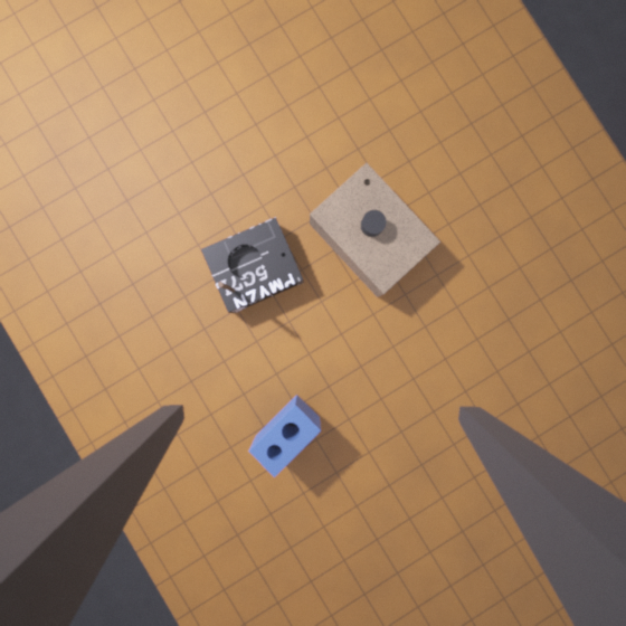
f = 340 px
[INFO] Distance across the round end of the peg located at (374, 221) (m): 0.02
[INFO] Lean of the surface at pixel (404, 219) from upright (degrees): 90
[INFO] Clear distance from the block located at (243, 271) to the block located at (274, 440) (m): 0.11
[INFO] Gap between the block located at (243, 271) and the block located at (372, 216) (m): 0.03
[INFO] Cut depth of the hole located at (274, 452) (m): 0.03
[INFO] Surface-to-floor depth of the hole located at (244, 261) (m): 0.01
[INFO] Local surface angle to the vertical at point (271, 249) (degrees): 90
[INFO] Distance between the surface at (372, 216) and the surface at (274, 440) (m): 0.23
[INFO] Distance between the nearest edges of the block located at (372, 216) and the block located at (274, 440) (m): 0.13
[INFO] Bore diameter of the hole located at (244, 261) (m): 0.03
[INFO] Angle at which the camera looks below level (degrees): 88
